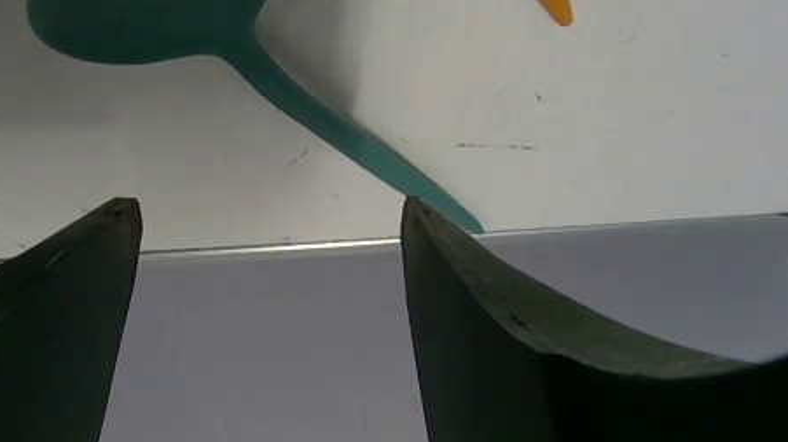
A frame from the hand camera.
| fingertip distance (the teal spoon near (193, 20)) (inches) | 1.7 |
